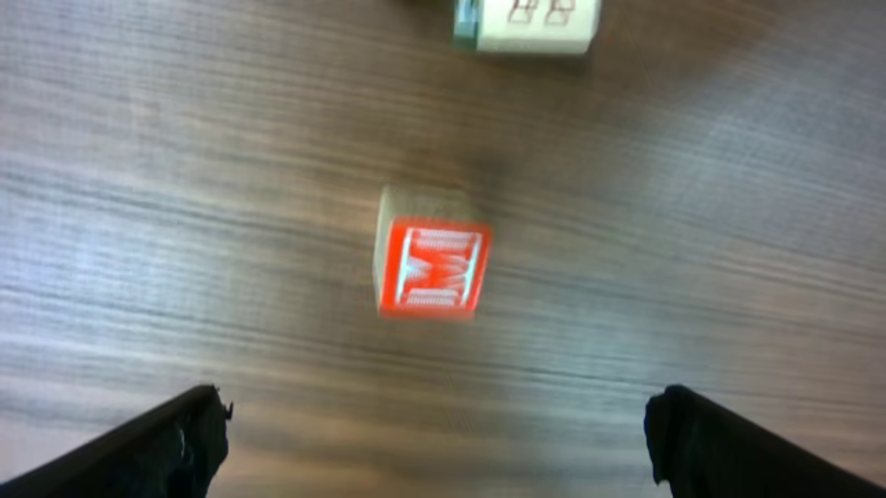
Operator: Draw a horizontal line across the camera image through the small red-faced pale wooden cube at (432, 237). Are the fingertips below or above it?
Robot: Below.
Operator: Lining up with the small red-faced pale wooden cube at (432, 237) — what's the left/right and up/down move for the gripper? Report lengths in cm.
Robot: Left: 0.2 cm, then up: 2.1 cm.
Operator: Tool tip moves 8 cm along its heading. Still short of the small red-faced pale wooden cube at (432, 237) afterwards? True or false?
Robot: False.
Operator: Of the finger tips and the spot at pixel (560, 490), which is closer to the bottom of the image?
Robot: The spot at pixel (560, 490).
